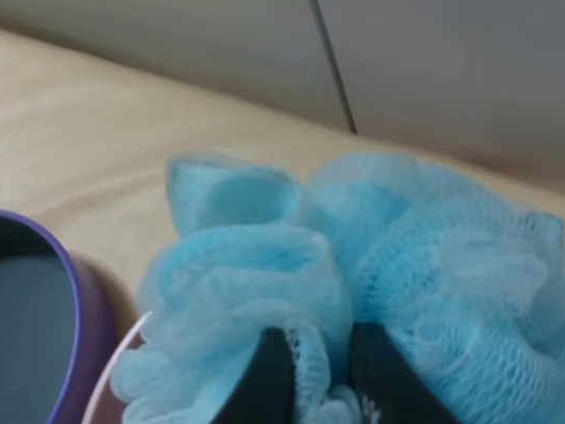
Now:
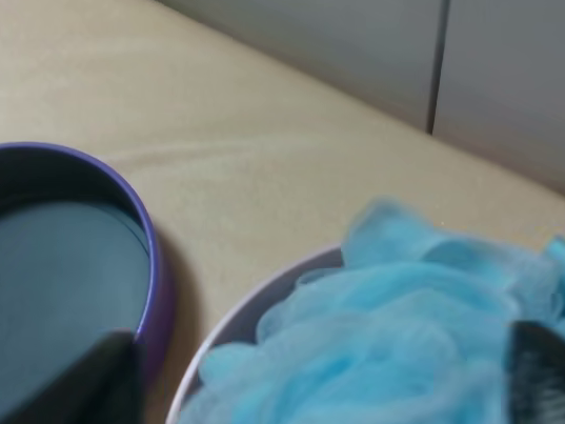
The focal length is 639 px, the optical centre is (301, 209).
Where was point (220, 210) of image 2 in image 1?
[151, 239]
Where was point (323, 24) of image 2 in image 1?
[222, 43]
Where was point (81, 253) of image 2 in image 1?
[27, 303]
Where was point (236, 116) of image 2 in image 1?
[156, 146]
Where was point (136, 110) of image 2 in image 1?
[64, 159]
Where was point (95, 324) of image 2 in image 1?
[47, 369]
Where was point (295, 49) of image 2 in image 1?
[208, 70]
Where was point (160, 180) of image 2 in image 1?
[93, 221]
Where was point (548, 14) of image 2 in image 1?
out of view
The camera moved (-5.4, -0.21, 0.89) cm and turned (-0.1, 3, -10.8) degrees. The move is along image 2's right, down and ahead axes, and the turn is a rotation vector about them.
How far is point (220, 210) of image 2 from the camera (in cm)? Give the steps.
Match in image 1: (151, 239)
Lens distortion: small
With the camera's turn undone = (151, 239) rotated by (0.1, -3, 10.8) degrees = (113, 206)
Disparity in x = 113 − 220 = -107 px
Pixels from centre = 113 − 301 = -188 px
Depth = (focal length × move right − pixels from centre × move ahead) ÷ disparity = (639 × (-5.4) − (-188) × 0.89) ÷ (-107) = (-3450.6 − (-167.32)) ÷ (-107) = -3283.28 ÷ (-107) = 30.7 cm
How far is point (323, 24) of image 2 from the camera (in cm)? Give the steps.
Match in image 1: (222, 43)
Lens distortion: small
With the camera's turn undone = (222, 43) rotated by (0.1, -3, 10.8) degrees = (221, 26)
Disparity in x = 221 − 323 = -102 px
Pixels from centre = 221 − 301 = -80 px
Depth = (focal length × move right − pixels from centre × move ahead) ÷ disparity = (639 × (-5.4) − (-80) × 0.89) ÷ (-102) = (-3450.6 − (-71.2)) ÷ (-102) = -3379.4 ÷ (-102) = 33.1 cm
